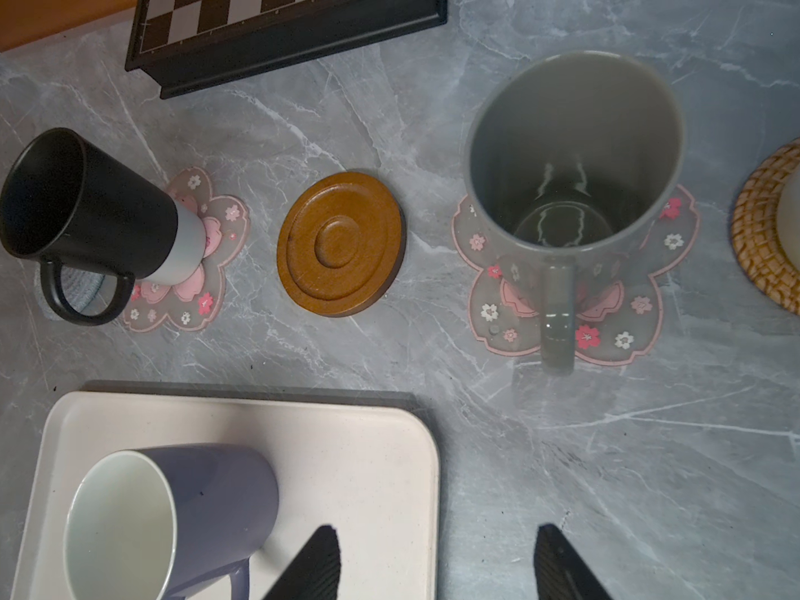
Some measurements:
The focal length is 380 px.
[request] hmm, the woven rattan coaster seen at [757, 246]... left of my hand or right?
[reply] The woven rattan coaster seen at [757, 246]? right.
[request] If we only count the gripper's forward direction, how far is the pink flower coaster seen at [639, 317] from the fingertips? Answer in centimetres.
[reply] Something like 14.9 cm.
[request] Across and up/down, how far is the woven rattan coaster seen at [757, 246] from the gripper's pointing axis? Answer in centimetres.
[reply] Shift 18.7 cm to the right and 2.9 cm up.
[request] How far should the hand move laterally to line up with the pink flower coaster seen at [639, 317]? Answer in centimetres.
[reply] Around 12.8 cm to the right.
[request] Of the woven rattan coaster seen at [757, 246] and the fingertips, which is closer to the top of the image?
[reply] The woven rattan coaster seen at [757, 246] is closer to the top edge than the fingertips.
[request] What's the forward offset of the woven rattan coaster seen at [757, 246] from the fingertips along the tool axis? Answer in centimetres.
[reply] Looks like 15.0 cm.
